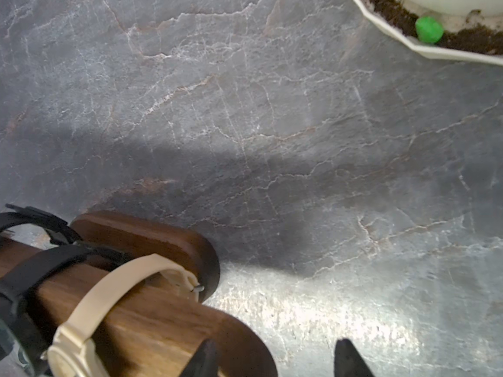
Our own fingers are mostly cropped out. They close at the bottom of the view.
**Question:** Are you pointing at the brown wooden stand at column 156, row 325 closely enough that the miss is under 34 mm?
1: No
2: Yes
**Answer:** 1

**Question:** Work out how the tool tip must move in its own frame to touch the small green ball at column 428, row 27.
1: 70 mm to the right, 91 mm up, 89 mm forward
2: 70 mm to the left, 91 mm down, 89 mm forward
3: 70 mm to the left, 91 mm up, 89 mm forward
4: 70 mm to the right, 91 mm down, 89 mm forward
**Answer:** 1

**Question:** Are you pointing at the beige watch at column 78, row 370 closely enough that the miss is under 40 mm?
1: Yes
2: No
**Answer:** 2

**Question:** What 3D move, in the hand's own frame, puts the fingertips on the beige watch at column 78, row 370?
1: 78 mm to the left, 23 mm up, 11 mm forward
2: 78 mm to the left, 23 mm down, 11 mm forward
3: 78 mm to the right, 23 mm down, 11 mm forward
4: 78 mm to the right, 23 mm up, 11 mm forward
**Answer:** 2

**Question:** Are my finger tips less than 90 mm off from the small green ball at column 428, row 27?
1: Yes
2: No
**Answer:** 2

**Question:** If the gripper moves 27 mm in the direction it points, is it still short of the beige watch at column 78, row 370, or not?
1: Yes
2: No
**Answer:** 2

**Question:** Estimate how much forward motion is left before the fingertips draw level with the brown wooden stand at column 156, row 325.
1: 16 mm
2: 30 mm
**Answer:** 1

